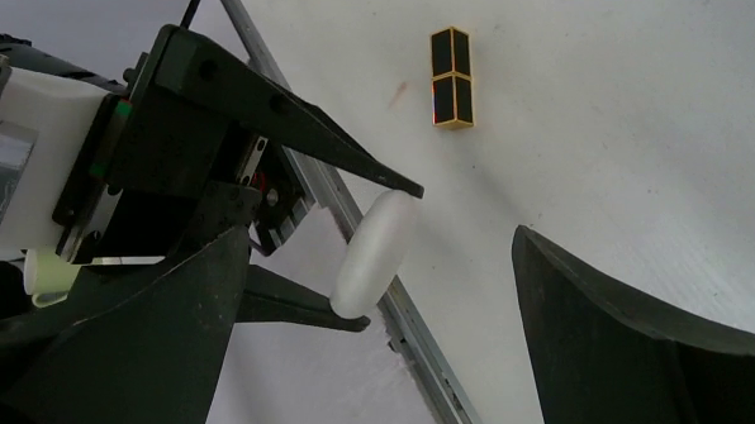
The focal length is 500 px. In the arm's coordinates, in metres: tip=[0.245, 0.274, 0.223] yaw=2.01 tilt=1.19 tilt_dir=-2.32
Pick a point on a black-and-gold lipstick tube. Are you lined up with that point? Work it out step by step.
Black-and-gold lipstick tube: pixel (452, 75)
Where the gripper would land if lowered vertically: (625, 246)
Gap right in the image ≈ -0.108 m
Gap up in the image ≈ 0.127 m
Image right, in the arm's axes = (cos(yaw), sin(yaw)) = (cos(2.01), sin(2.01)) = (-0.425, 0.905)
Image up, in the arm's axes = (-sin(yaw), cos(yaw)) = (-0.905, -0.425)
Move = gap right * image right + gap up * image up = -0.108 * (-0.425, 0.905) + 0.127 * (-0.905, -0.425) = (-0.069, -0.152) m
New position = tip + move = (0.245, 0.274) + (-0.069, -0.152) = (0.176, 0.122) m
Distance to move = sqrt((-0.069)^2 + (-0.152)^2) = 0.167 m
Lined up (within 0.02 m)? 0.167 >= 0.02, so no
